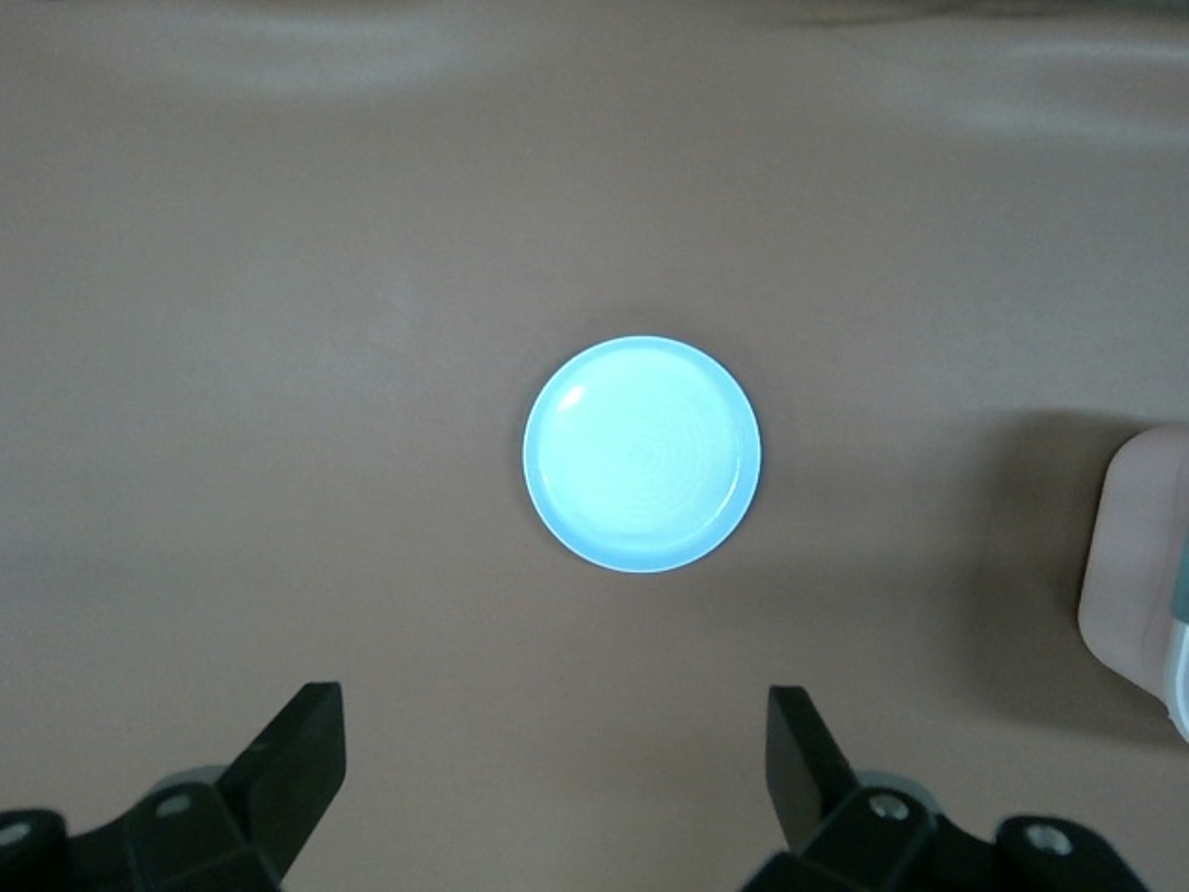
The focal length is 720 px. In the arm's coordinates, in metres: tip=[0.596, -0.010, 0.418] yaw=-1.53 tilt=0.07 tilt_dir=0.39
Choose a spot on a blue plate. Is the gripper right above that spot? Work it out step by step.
Blue plate: pixel (641, 435)
Going straight down, the gripper lands at: (602, 521)
Gap right in the image: about 0.034 m
Gap up in the image: about 0.068 m
Image right, in the arm's axes = (cos(yaw), sin(yaw)) = (cos(-1.53), sin(-1.53)) = (0.041, -0.999)
Image up, in the arm's axes = (-sin(yaw), cos(yaw)) = (0.999, 0.041)
Move = gap right * image right + gap up * image up = 0.034 * (0.041, -0.999) + 0.068 * (0.999, 0.041) = (0.069, -0.031) m
Goal = tip + move = (0.596, -0.010) + (0.069, -0.031) = (0.665, -0.041) m
Length of the move = sqrt(0.069^2 + (-0.031)^2) = 0.076 m
Lined up (within 0.02 m)? 0.076 >= 0.02, so no
